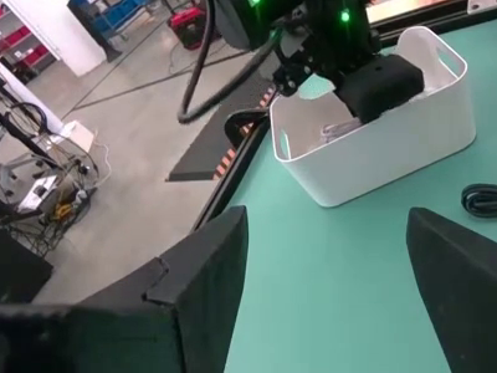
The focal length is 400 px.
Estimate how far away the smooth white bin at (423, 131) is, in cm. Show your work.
Real span ≈ 18.2 cm
Edge pixels: (286, 168), (467, 72)
Span in pixels = √((467 - 286)² + (168 - 72)²) = 205 px
Depth = focal length · real span / span in pixels = 400 · 18.2 / 205 = 35.5 cm
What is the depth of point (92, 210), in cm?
266.3
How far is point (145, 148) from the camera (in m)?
2.944
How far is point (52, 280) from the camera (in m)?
2.280
